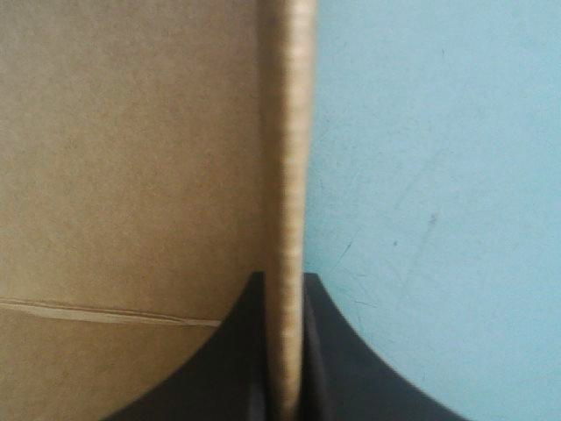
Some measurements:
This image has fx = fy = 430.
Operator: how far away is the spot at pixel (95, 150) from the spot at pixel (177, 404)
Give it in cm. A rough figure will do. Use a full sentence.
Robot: The estimated distance from the spot at pixel (95, 150) to the spot at pixel (177, 404) is 15 cm.
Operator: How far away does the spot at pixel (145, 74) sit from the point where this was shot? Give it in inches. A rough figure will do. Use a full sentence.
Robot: Relative to the camera, the spot at pixel (145, 74) sits at a depth of 7 in.
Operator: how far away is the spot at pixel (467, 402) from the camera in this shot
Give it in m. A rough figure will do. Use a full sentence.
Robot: From the viewpoint of this photo, the spot at pixel (467, 402) is 0.34 m away.
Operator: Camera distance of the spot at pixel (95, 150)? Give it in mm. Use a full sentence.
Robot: The spot at pixel (95, 150) lies at roughly 187 mm from the camera.
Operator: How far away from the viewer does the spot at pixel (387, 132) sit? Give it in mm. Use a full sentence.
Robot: The depth of the spot at pixel (387, 132) is 370 mm.
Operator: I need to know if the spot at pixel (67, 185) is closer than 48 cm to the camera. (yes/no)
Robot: Yes.
